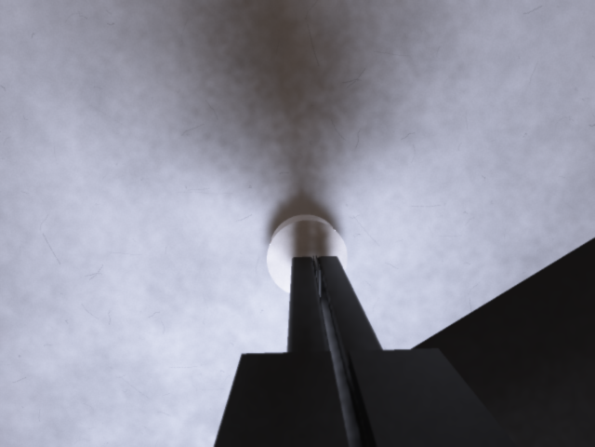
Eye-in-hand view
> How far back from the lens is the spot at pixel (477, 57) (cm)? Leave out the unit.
15
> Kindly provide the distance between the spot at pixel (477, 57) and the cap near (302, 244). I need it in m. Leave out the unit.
0.18
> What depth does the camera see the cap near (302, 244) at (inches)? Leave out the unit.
6
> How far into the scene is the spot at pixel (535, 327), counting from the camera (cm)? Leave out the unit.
23
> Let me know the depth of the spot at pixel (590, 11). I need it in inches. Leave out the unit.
6
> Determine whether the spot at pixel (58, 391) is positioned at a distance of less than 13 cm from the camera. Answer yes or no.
no
